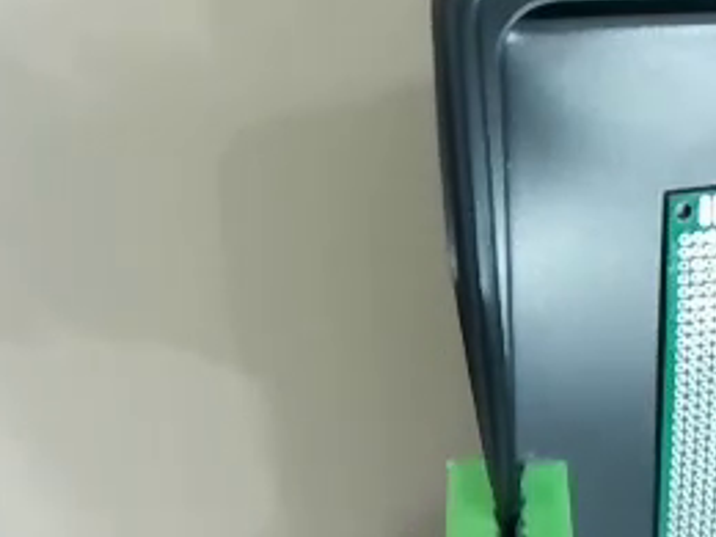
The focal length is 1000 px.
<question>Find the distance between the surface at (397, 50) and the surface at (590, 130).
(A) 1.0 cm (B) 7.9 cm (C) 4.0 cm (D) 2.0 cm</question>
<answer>C</answer>
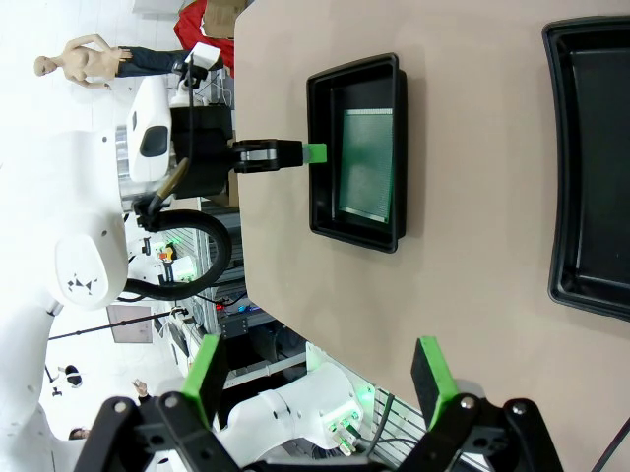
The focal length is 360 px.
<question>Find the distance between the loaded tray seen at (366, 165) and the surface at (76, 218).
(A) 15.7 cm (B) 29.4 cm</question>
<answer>B</answer>
